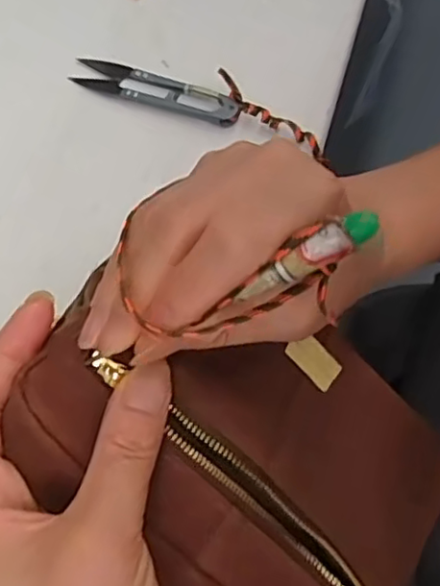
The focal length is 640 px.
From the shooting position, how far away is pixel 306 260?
19.2 cm

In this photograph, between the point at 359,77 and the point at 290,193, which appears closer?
the point at 290,193

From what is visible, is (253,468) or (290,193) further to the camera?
(253,468)

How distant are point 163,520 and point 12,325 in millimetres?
87

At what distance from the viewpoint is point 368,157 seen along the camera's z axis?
0.798 metres

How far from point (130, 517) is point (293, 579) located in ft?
0.277

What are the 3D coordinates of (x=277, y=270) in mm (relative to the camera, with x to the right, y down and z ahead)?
(17, -8, 195)

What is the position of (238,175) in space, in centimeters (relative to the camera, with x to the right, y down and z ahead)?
(0.6, -4.0, 20.8)

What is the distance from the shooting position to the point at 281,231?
0.629ft

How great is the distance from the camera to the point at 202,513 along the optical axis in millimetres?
238

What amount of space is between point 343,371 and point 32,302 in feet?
0.449

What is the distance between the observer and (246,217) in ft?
0.634

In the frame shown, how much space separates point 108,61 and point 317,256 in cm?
24.7

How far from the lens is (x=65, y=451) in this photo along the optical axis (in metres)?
0.219

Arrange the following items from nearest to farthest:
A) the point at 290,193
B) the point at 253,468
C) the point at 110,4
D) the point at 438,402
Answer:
1. the point at 290,193
2. the point at 253,468
3. the point at 438,402
4. the point at 110,4

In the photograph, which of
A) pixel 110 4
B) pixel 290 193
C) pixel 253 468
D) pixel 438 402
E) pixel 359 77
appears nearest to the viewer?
pixel 290 193

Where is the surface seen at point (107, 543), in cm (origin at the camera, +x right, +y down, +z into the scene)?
(-3.3, 7.2, 19.7)

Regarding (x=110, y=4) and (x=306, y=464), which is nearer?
(x=306, y=464)

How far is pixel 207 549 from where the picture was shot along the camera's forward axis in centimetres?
24.0

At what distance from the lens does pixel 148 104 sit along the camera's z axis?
14.32 inches

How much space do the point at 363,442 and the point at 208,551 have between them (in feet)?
0.269

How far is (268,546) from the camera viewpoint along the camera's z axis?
0.250 meters

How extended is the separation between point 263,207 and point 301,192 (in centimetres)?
1.5
